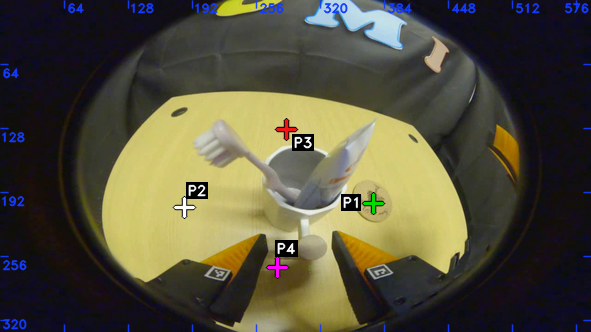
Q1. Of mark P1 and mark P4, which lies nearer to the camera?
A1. mark P4

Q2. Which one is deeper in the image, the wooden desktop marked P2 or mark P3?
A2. mark P3

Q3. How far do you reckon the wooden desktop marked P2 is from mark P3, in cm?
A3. 29.1

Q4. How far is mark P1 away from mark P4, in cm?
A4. 21.8

